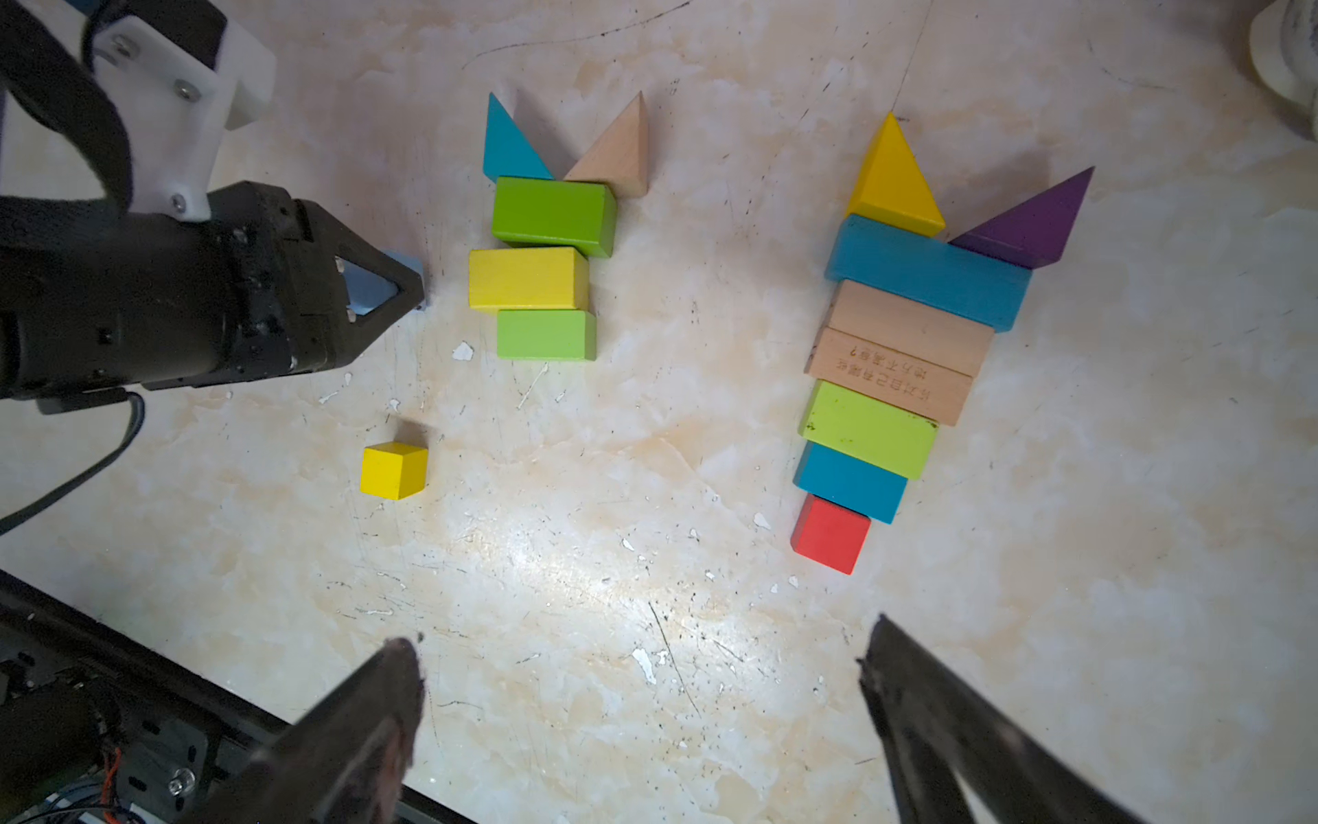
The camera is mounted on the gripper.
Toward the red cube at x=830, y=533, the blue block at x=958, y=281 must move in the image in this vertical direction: down.
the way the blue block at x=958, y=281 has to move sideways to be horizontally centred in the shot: left.
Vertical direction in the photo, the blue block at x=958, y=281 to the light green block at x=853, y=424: down.
